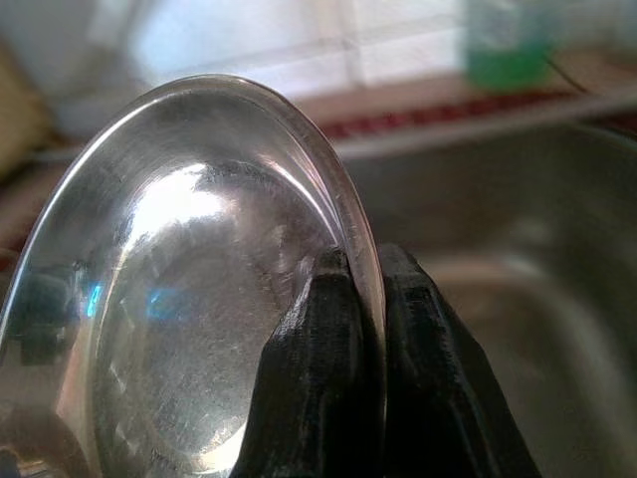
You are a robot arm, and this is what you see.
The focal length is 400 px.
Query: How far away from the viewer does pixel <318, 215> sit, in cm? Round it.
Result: 11 cm.
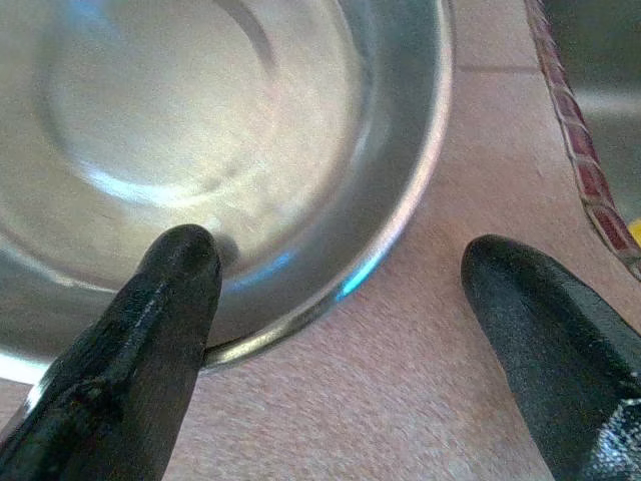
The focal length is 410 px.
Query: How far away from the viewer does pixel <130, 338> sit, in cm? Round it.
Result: 6 cm.
